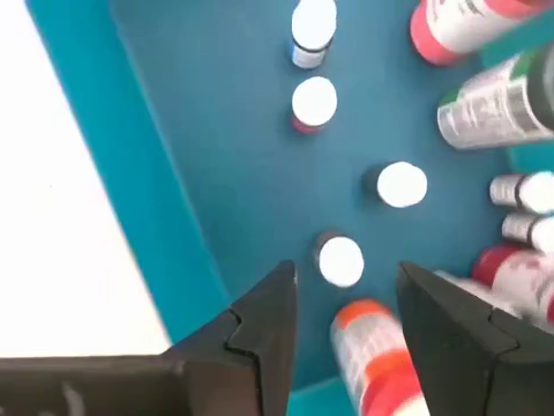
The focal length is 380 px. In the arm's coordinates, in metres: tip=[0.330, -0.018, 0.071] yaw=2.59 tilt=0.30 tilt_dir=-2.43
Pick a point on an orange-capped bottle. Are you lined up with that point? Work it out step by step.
Orange-capped bottle: at (368, 336)
Spot straight below the gripper: (325, 245)
Error right in the image ≈ 0.016 m
Error up in the image ≈ -0.035 m
Image right, in the arm's axes = (cos(yaw), sin(yaw)) = (cos(2.59), sin(2.59)) = (-0.852, 0.524)
Image up, in the arm's axes = (-sin(yaw), cos(yaw)) = (-0.524, -0.852)
Move = error right × image right + error up × image up = 0.016 × (-0.852, 0.524) + (-0.035) × (-0.524, -0.852) = (0.005, 0.038) m
New position = tip + move = (0.330, -0.018) + (0.005, 0.038) = (0.335, 0.020) m
Distance to move = √(0.005² + 0.038²) = 0.038 m
Lined up (within 0.02 m)? 0.038 ≥ 0.02, so no
